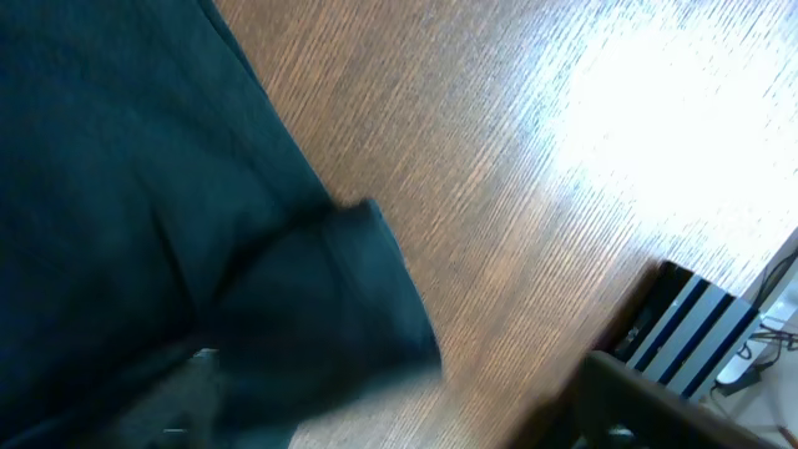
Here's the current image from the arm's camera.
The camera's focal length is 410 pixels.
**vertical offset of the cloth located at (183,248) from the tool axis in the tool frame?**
3.3 centimetres down.

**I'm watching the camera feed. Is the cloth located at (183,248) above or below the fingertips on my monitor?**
Above.

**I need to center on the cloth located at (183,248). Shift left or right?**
Left.

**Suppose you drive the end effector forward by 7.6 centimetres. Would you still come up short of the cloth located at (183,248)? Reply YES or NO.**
YES

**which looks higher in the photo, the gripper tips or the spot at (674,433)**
The gripper tips.

